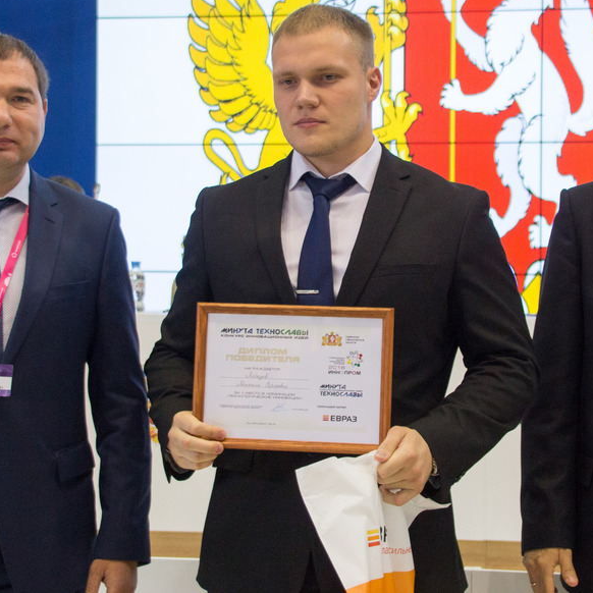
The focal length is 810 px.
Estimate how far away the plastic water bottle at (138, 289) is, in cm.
501.6
